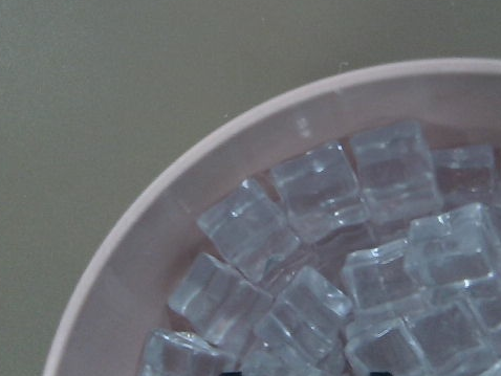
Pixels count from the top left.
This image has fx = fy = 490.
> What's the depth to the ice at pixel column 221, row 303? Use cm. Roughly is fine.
16 cm
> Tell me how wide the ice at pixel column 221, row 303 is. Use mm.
27 mm
